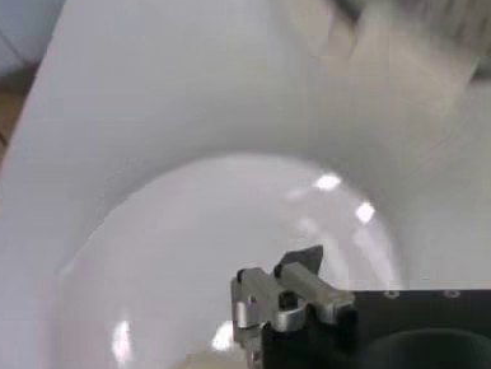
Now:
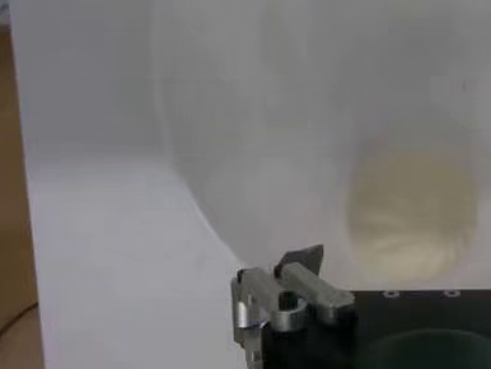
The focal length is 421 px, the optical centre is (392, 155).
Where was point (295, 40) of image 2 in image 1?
[159, 278]
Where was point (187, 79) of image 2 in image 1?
[78, 295]
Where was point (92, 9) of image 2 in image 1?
[32, 238]
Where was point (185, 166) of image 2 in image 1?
[53, 349]
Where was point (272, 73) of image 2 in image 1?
[137, 296]
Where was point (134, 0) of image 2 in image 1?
[63, 236]
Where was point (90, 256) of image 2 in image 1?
out of view
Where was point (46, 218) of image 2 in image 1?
out of view
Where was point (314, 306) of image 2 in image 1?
on the gripper
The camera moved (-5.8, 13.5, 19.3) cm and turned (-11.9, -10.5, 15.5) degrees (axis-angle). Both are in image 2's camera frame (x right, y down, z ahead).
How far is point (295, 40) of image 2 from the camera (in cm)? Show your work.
Same point in image 1: (159, 278)
Lens distortion: small
With the camera's turn undone = (159, 278) rotated by (11.9, 10.5, -15.5) degrees = (284, 224)
Disparity in y = 224 - 40 = 184 px
Pixels from centre = 224 - 155 = 69 px
Depth = (focal length * move down - pixels from centre * move ahead) / disparity = (421 * 13.5 - 69 * 19.3) / 184 = (5683.5 - 1331.7) / 184 = 4351.8 / 184 = 23.7 cm
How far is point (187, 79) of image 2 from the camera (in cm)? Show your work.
Same point in image 1: (78, 295)
Lens distortion: too large to triangulate
Depth ~ 21.6 cm
